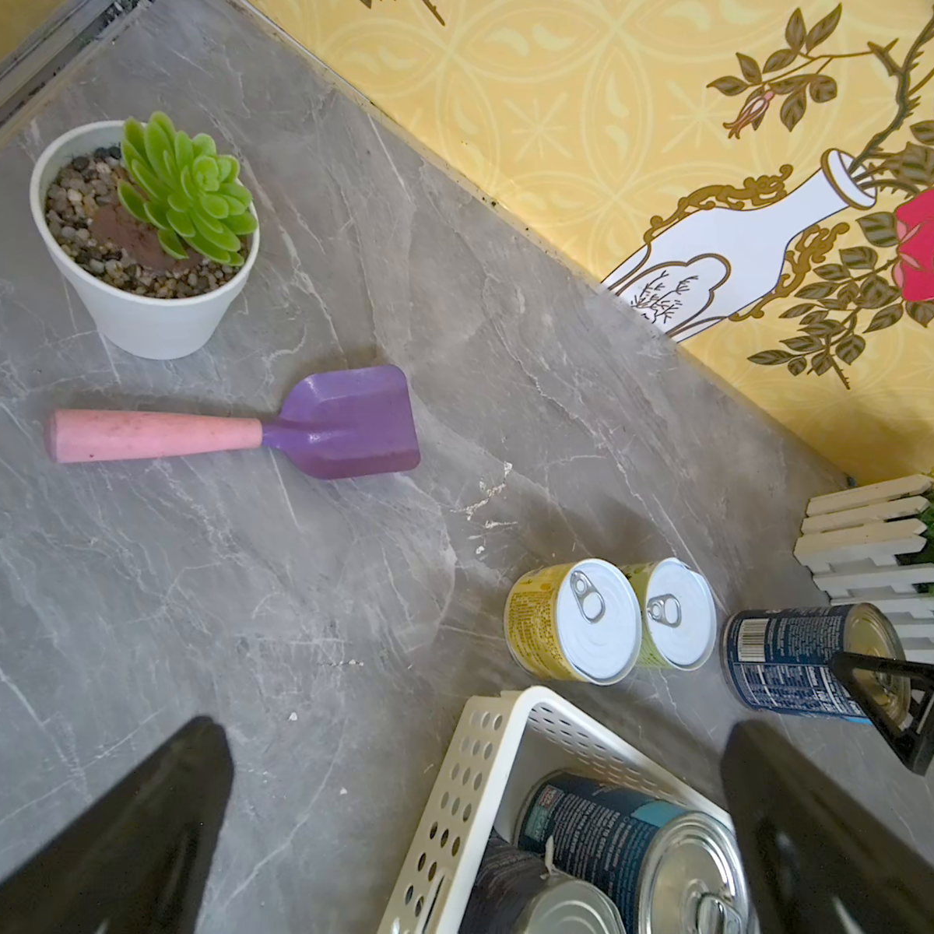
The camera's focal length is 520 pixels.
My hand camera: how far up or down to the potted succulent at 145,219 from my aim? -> 71 millimetres up
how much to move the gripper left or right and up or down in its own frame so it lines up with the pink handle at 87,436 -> 188 millimetres to the left; 22 millimetres down
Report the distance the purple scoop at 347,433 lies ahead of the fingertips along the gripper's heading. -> 252 millimetres
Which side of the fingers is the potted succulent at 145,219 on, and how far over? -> 141 millimetres to the left
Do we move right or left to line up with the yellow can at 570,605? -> right
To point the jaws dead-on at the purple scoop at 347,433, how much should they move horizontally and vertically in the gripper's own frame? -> 79 millimetres to the left; 57 millimetres down
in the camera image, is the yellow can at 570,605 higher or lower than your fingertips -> higher
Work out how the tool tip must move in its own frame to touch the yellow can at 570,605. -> 67 millimetres to the right; 149 millimetres down; 200 millimetres forward
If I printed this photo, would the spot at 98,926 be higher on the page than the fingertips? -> no
